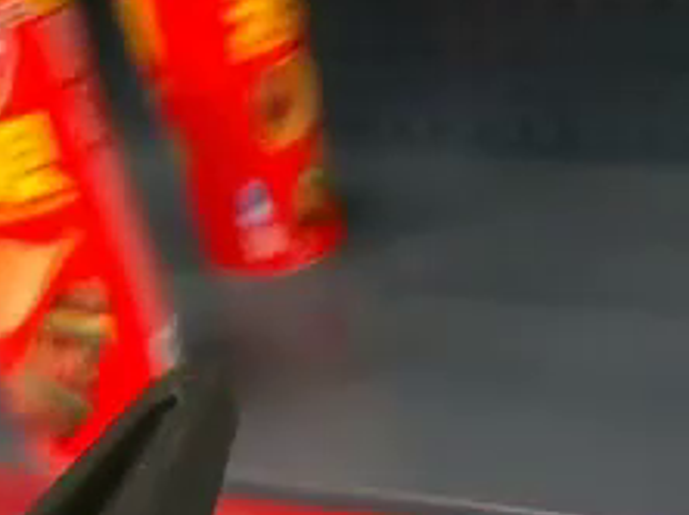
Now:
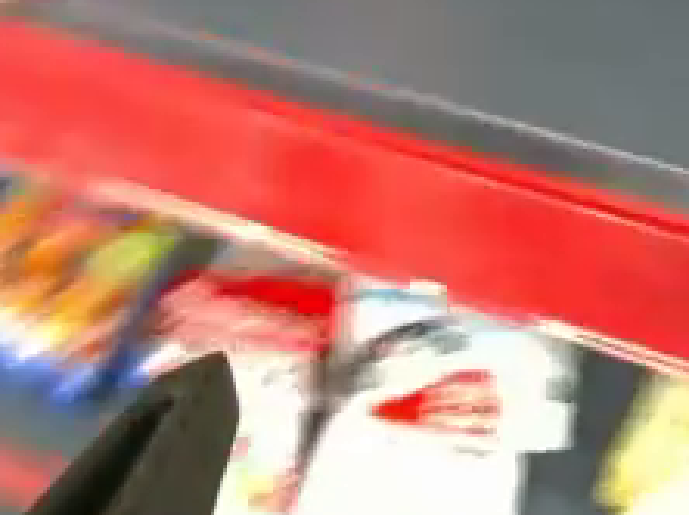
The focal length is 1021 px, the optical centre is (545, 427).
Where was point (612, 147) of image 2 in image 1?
[512, 507]
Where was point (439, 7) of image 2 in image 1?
[383, 433]
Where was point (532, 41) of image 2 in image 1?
[449, 447]
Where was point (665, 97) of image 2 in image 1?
[543, 471]
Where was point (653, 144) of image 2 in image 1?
[539, 502]
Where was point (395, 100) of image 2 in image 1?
[362, 496]
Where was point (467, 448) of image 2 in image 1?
out of view
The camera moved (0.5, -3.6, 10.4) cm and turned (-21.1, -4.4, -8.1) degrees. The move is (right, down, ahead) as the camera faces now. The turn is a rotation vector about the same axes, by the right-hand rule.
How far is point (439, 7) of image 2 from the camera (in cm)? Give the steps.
Match in image 1: (383, 433)
Lens distortion: small
Corrected for the turn = (383, 433) rotated by (21.1, 4.4, 8.1) degrees = (483, 23)
Shift in x = 483 - 439 = 44 px
Pixels from centre = 483 - 545 = -62 px
Depth = (focal length * move right - pixels from centre * move ahead) / shift = (1021 * 0.5 - (-62) * 10.4) / 44 = (510.5 - (-644.8)) / 44 = 1155.3 / 44 = 26.3 cm
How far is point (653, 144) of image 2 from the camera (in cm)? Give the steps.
Match in image 1: (539, 502)
Lens distortion: small
Corrected for the turn = (539, 502) rotated by (21.1, 4.4, 8.1) degrees = (636, 122)
Shift in y = 122 - 144 = -22 px
Pixels from centre = 122 - 427 = -305 px
Depth = (focal length * move down - pixels from centre * move ahead) / shift = (1021 * (-3.6) - (-305) * 10.4) / (-22) = (-3675.6 - (-3172)) / (-22) = -503.6 / (-22) = 22.9 cm
